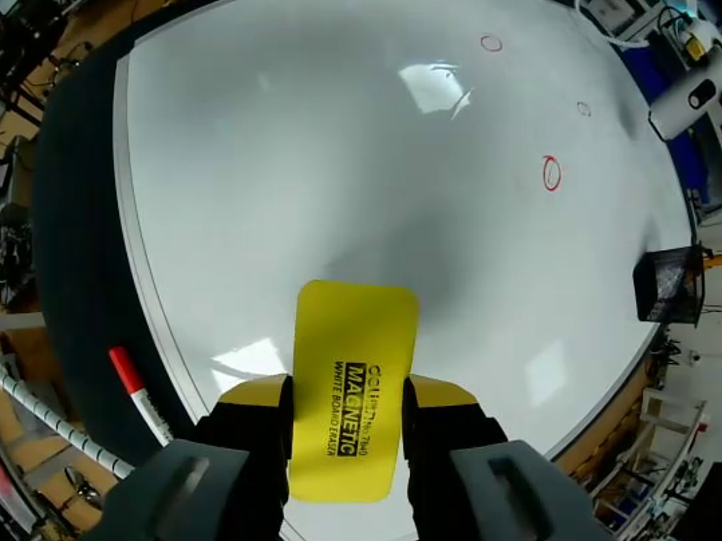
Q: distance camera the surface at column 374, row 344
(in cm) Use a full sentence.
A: From the viewpoint of this photo, the surface at column 374, row 344 is 10.3 cm away.
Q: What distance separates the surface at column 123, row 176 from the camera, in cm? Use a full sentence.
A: The surface at column 123, row 176 has a depth from the camera of 15.4 cm.
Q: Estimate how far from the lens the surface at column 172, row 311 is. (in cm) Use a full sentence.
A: In camera coordinates, the surface at column 172, row 311 has a depth of 15.8 cm.
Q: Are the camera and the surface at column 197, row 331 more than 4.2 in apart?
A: yep
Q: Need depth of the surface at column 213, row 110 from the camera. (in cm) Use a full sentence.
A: From where the picture was taken, the surface at column 213, row 110 is about 16.7 cm away.
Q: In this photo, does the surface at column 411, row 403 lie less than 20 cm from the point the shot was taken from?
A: yep
